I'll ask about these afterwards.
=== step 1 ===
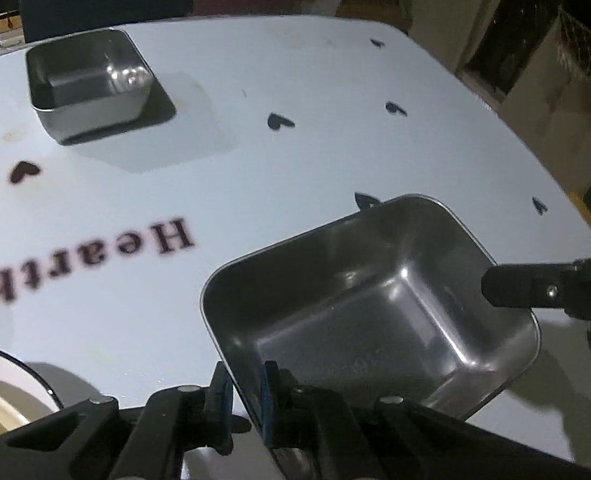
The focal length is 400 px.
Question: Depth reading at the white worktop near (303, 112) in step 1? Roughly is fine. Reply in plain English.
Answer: I'd say 0.39 m.

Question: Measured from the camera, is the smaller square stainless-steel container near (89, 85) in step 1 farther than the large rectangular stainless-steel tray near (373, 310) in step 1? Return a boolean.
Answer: True

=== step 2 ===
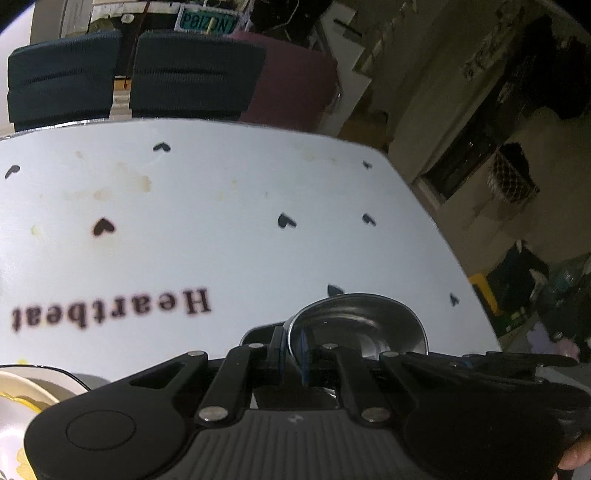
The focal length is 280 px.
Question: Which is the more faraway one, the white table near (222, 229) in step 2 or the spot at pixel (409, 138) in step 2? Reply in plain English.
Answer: Probably the spot at pixel (409, 138) in step 2.

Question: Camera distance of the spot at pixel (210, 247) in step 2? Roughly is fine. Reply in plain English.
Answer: It's roughly 0.29 m from the lens.

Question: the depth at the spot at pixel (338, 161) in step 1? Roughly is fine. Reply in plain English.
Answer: Looks like 0.35 m.

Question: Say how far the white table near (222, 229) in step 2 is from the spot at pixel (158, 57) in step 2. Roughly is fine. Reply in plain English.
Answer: Around 0.60 m, point to point.

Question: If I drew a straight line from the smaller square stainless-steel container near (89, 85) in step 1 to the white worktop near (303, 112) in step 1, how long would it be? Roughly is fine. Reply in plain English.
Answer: Looks like 0.22 m.

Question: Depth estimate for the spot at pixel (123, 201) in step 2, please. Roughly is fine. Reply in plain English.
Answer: 0.27 m.

